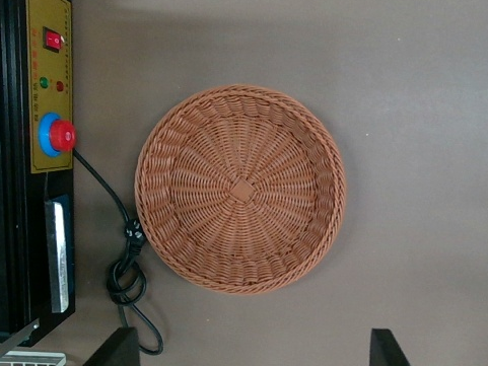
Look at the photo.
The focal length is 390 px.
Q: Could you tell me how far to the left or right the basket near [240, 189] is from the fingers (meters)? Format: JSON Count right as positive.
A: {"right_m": -0.053}
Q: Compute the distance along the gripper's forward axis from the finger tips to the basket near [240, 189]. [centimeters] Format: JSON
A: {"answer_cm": 42.8}
